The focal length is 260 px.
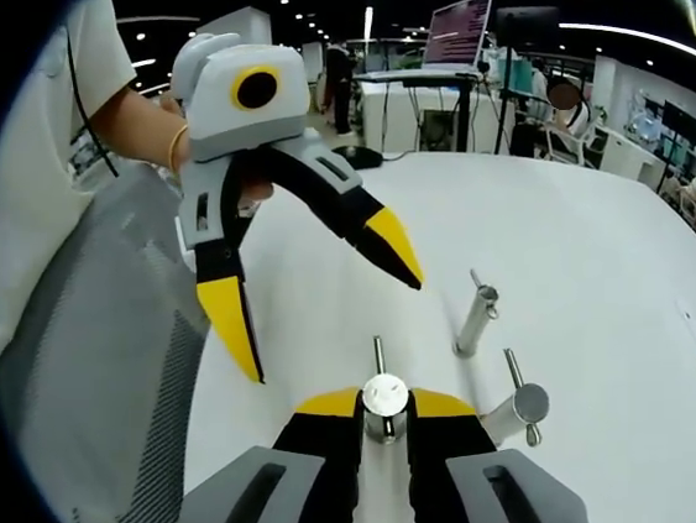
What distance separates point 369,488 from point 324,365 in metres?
0.09

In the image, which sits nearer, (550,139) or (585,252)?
(585,252)

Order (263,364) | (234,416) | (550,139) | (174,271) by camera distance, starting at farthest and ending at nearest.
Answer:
(550,139)
(174,271)
(263,364)
(234,416)

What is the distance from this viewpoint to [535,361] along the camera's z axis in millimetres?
149

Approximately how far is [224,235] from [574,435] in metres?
0.25

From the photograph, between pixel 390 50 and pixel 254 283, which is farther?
pixel 390 50

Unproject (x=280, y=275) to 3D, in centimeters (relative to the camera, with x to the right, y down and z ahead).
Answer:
(-6.7, 1.3, 25.3)

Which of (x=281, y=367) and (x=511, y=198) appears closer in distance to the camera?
(x=281, y=367)

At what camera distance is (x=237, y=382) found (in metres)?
0.17

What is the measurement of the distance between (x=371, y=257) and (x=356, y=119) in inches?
150.84

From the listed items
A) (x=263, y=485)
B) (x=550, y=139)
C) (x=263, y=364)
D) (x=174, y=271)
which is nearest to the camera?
(x=263, y=485)

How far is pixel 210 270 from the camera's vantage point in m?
0.11

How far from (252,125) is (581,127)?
2468 mm

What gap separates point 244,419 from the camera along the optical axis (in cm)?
14.7

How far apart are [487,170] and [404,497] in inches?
19.01

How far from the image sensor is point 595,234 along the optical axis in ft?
0.82

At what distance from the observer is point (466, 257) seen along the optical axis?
0.24 m

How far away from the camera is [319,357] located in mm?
181

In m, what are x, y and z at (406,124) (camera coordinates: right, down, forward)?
(0.403, -1.026, 1.727)

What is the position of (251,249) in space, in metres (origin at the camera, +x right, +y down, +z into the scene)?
(-0.112, -0.015, 0.291)

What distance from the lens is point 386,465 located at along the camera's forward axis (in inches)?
4.66

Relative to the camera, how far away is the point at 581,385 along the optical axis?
0.12 m

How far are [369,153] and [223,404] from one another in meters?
0.42
